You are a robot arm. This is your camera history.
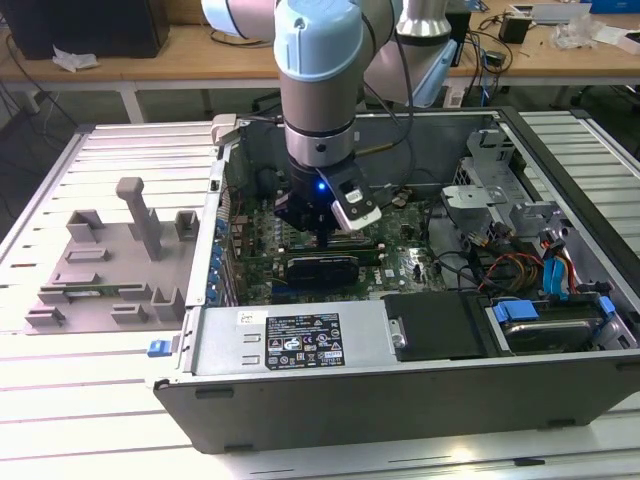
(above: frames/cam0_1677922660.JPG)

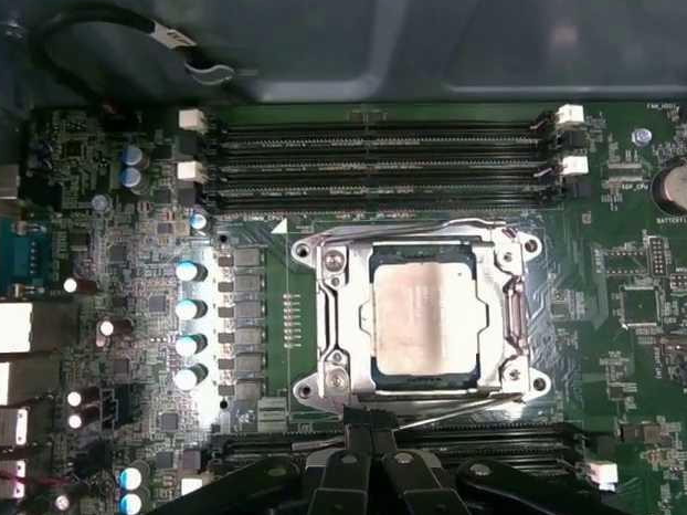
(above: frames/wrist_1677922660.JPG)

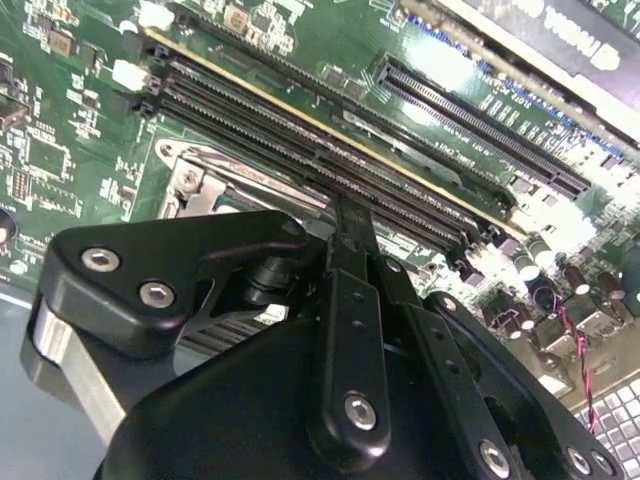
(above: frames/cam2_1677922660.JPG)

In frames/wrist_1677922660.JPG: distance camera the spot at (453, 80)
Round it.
7 inches

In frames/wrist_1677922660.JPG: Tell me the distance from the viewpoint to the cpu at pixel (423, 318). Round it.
7 inches

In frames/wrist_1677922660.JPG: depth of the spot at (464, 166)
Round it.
7 inches

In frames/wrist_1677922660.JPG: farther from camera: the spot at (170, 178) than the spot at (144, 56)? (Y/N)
Y

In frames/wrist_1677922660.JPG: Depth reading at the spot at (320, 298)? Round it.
7 inches

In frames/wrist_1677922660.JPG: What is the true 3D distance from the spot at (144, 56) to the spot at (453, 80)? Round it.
5 inches

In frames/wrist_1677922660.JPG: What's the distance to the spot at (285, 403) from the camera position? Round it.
7 inches

